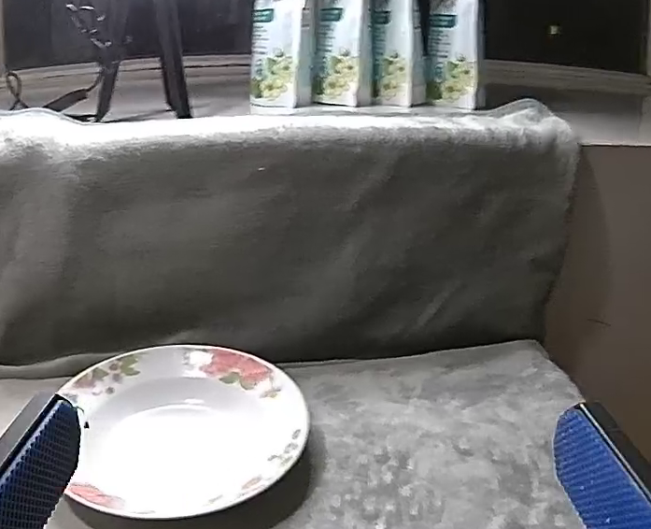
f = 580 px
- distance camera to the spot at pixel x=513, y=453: 14.5 inches.
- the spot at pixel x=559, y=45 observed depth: 48.0 inches.
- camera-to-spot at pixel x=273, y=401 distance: 15.5 inches.
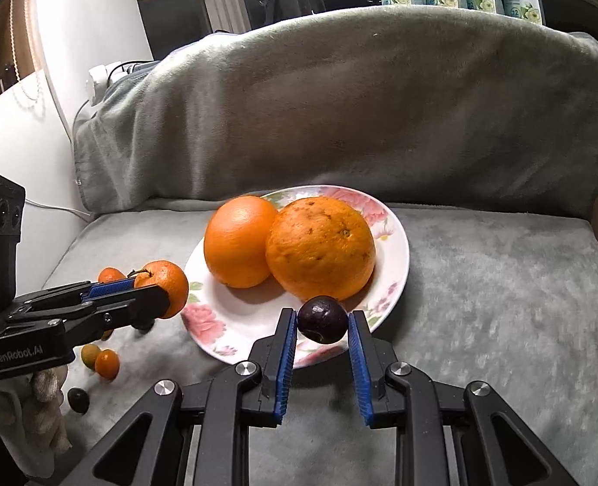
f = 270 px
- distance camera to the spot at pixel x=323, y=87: 8.1 inches.
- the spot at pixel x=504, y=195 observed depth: 8.0 inches.
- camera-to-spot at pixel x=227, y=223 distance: 7.5 inches.
